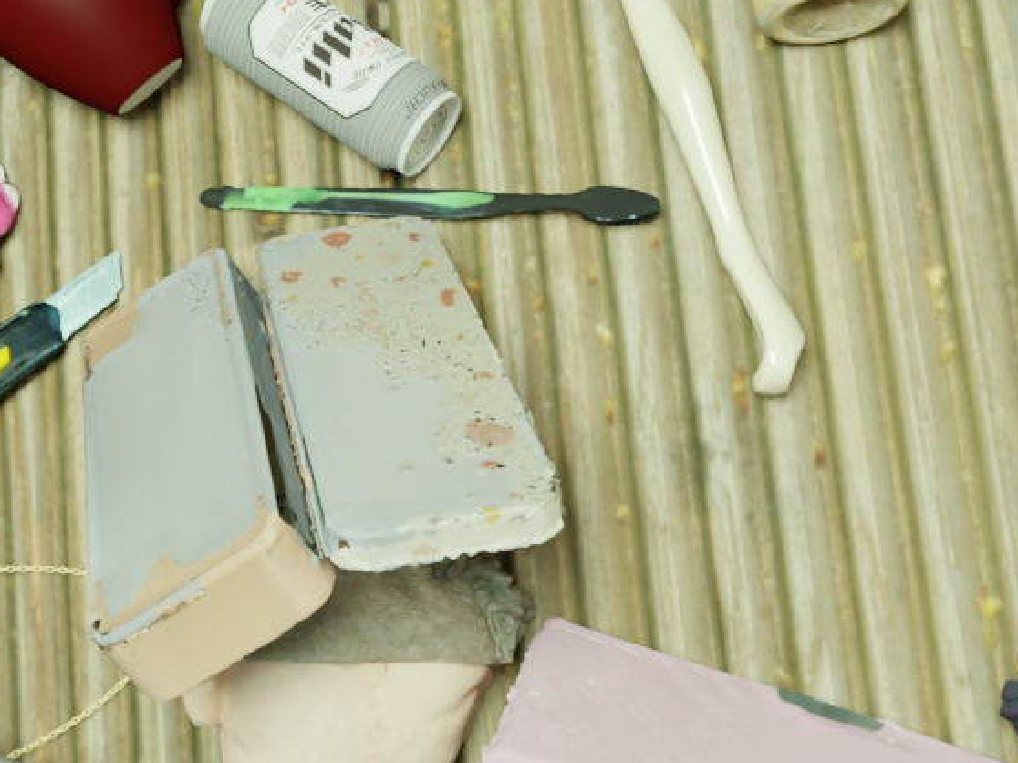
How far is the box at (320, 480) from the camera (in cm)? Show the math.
Edges: (88, 602), (531, 415)
Physical size ≈ 16.8 cm
Apparent size = √((531 - 88)² + (602 - 415)²) = 481 px
Focal length ≈ 1670 px
Depth = focal length × physical size / apparent size = 1670 × 16.8 / 481 = 58.3 cm
